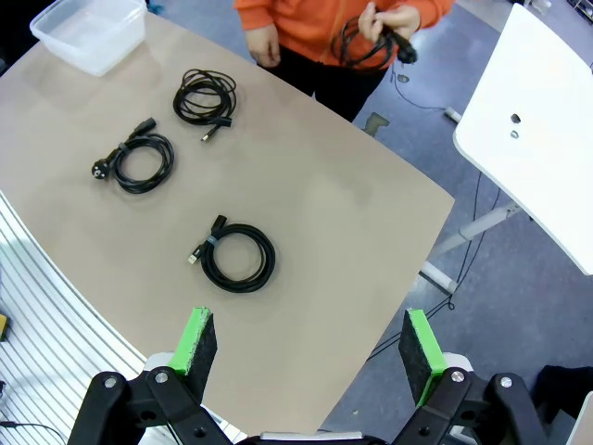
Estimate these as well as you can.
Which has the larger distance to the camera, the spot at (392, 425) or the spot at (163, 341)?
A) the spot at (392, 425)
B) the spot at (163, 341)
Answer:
A
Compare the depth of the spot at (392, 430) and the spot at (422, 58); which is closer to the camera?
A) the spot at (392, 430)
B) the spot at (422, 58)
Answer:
A
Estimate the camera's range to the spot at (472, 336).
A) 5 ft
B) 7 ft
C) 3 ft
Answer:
A
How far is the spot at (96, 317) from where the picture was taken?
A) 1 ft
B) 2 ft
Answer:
B
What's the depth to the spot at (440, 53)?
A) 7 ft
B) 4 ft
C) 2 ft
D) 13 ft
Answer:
A
